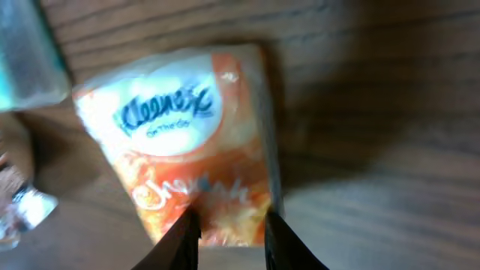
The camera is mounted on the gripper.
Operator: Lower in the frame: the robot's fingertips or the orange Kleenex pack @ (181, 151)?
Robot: the robot's fingertips
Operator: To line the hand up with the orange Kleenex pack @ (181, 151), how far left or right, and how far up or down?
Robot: left: 2 centimeters, up: 4 centimeters
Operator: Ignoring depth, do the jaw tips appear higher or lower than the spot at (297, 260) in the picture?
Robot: higher
